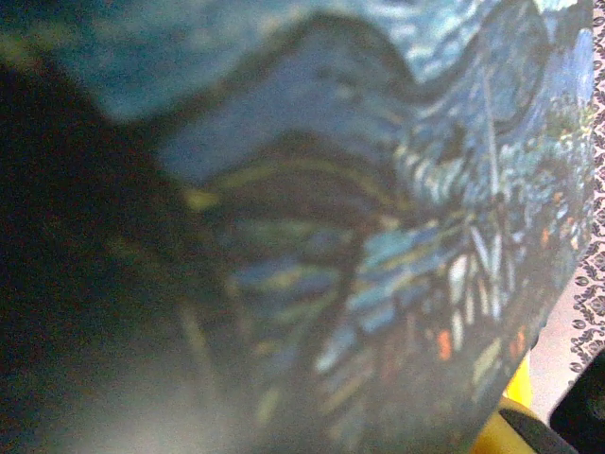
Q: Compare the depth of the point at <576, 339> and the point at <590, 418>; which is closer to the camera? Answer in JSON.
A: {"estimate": "point at <590, 418>"}
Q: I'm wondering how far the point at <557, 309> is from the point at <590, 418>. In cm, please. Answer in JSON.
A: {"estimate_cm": 48.3}
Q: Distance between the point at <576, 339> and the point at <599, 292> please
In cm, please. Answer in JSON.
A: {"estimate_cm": 7.1}
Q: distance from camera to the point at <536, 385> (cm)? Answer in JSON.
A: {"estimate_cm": 53.6}
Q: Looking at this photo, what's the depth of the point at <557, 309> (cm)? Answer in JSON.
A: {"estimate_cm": 52.4}
